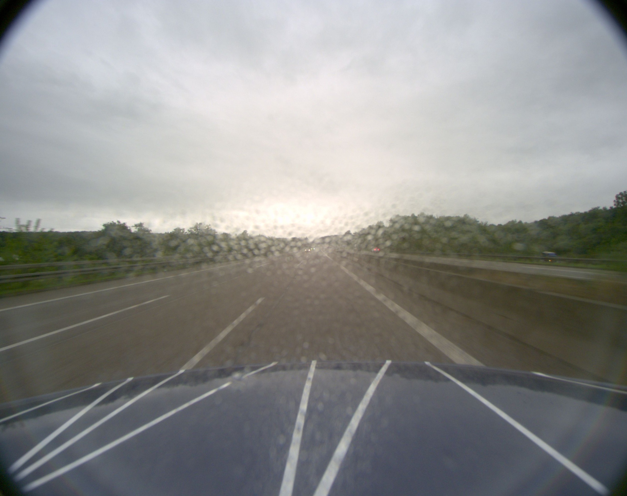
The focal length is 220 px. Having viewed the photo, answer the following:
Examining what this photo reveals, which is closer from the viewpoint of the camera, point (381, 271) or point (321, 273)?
point (381, 271)

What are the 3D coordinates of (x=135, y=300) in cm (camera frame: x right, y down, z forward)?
(-649, 180, 798)

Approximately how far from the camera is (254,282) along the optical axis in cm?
1114

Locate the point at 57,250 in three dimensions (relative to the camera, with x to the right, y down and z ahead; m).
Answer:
(-21.37, 0.00, 18.27)

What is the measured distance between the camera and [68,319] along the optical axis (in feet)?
19.5

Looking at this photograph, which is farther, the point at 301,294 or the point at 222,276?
the point at 222,276

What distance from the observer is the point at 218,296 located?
8.04 meters

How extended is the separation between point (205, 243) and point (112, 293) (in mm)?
49156

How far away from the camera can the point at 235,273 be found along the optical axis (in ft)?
50.7

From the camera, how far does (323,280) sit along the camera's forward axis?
10828 mm

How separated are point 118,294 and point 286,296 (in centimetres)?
725

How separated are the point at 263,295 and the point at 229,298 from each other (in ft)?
3.69

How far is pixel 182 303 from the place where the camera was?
7.26 m

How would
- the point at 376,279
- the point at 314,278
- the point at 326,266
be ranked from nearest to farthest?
the point at 376,279, the point at 314,278, the point at 326,266

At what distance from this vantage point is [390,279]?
958 centimetres

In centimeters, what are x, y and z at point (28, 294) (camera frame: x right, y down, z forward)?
(-1212, 188, 933)

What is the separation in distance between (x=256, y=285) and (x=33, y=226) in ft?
74.1

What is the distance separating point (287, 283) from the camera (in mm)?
10616

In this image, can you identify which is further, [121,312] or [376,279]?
[376,279]

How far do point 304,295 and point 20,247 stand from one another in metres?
25.8

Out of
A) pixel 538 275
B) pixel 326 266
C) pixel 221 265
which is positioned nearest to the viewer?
pixel 538 275

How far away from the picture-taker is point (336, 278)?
37.0 feet

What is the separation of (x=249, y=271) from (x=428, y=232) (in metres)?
75.8
